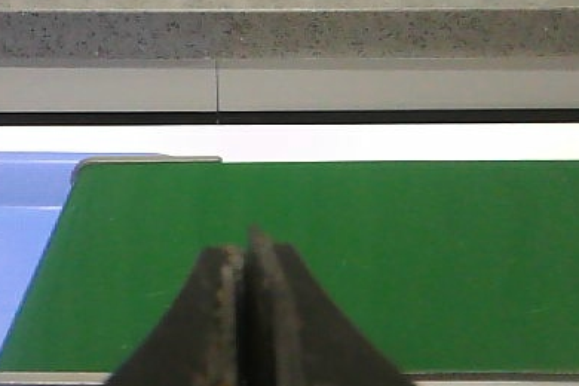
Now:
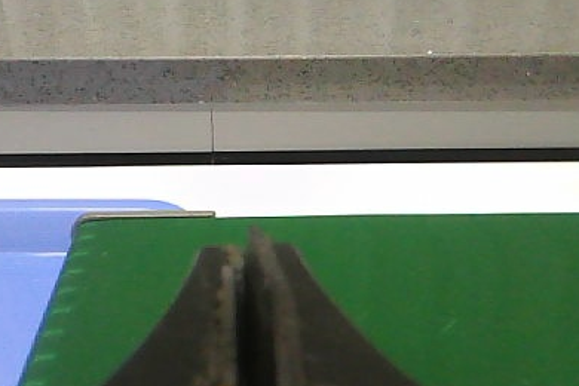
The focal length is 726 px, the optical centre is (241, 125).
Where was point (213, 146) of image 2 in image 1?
[218, 105]
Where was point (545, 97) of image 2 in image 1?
[563, 54]
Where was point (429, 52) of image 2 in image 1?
[443, 6]
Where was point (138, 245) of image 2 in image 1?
[140, 189]
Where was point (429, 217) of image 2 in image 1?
[445, 164]
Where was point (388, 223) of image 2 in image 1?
[401, 169]
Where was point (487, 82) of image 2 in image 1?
[503, 38]
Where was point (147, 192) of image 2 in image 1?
[150, 149]
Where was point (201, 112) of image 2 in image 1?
[206, 69]
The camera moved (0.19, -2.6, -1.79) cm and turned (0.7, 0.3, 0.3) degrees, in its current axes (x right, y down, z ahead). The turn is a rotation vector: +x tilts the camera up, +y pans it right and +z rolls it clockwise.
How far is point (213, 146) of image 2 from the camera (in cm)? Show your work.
Match in image 1: (218, 105)
Lens distortion: small
Corrected for the turn = (218, 105) rotated by (-0.7, -0.3, -0.3) degrees = (214, 114)
Shift in y = 114 − 146 = -32 px
Pixels from centre = 114 − 125 = -11 px
Depth = (focal length × move down − pixels from centre × move ahead) / shift = (726 × (-2.6) − (-11) × (-1.79)) / (-32) = (-1887.6 − 19.69) / (-32) = -1907.29 / (-32) = 59.6 cm
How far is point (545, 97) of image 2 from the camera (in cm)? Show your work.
Match in image 1: (563, 54)
Lens distortion: small
Corrected for the turn = (563, 54) rotated by (-0.7, -0.3, -0.3) degrees = (558, 61)
Shift in y = 61 − 97 = -36 px
Pixels from centre = 61 − 125 = -64 px
Depth = (focal length × move down − pixels from centre × move ahead) / shift = (726 × (-2.6) − (-64) × (-1.79)) / (-36) = (-1887.6 − 114.56) / (-36) = -2002.16 / (-36) = 55.6 cm
